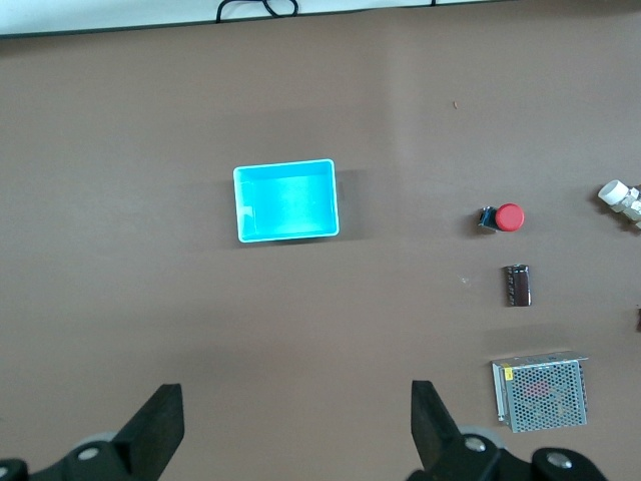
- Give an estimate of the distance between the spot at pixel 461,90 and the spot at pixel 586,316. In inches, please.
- 15.9 in.
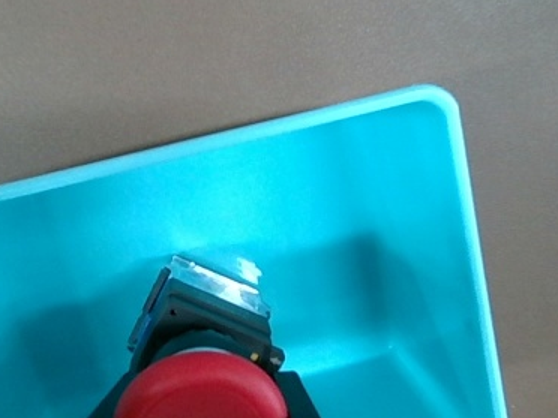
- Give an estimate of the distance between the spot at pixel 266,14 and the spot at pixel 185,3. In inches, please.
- 1.0 in.
